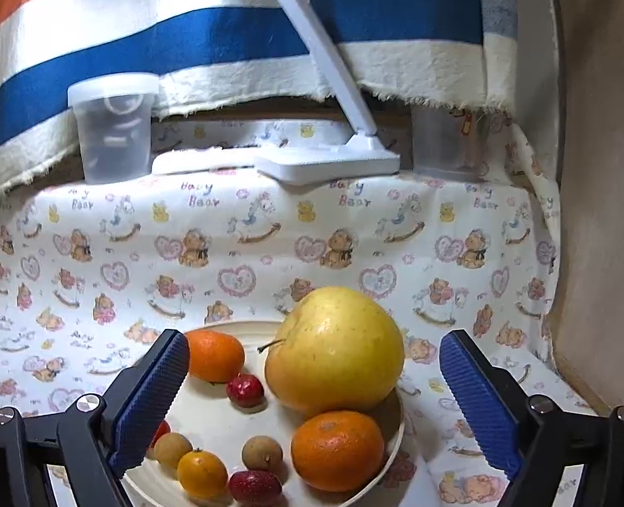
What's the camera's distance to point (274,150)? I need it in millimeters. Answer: 306
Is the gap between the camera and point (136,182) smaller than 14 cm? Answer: nope
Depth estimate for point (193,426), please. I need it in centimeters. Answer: 19.9
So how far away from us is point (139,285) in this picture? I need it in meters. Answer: 0.310
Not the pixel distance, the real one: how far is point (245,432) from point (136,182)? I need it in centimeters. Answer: 24.3
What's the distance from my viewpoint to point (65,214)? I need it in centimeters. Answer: 27.7
